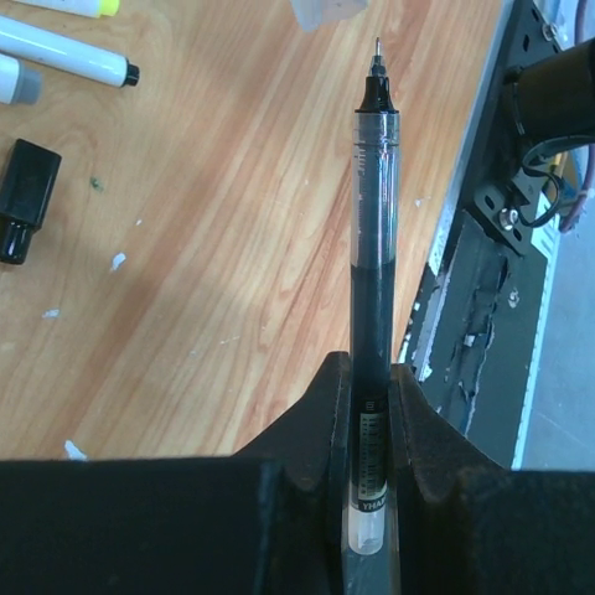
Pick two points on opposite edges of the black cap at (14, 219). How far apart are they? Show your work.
True span ≈ 3.3 cm
Edges: (0, 260), (41, 148)
Span in the image = sqrt((41 - 0)^2 + (260 - 148)^2) = 119 px
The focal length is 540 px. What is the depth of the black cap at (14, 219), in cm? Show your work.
Depth = focal length * true span / span in the image = 540 * 3.3 / 119 = 15.0 cm
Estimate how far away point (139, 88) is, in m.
0.18
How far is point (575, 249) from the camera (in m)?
0.43
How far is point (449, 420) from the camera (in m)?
0.29
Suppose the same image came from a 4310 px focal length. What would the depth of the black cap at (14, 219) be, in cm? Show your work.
Depth = focal length * true span / span in the image = 4310 * 3.3 / 119 = 119.5 cm
